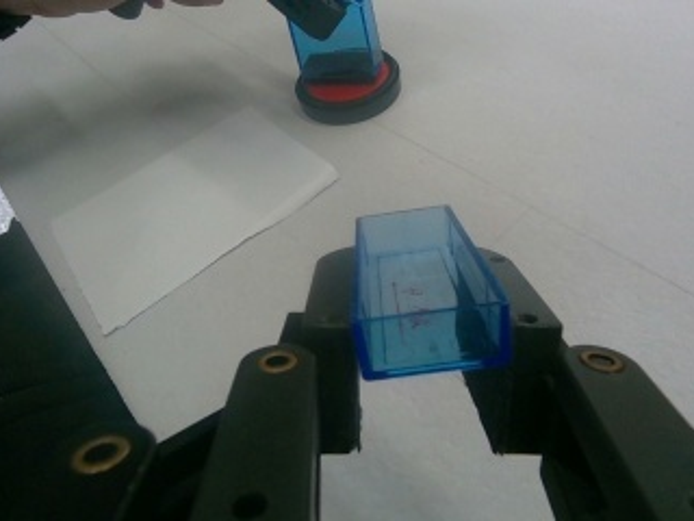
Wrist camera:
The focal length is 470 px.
Does the point at (428,146) fall at a range of less than 0.11 m from the camera?
No.
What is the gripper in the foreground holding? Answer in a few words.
A translucent blue rectangular box
Let me know whether the point at (200,224) is farther from the camera than 0.19 m.
Yes.
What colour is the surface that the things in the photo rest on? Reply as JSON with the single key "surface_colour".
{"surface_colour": "white"}
Need the farther of the point at (59,331) and the spot at (352,92) from the camera.
The spot at (352,92).
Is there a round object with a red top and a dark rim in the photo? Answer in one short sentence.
Yes, there is a round object with a red top and a dark rim.
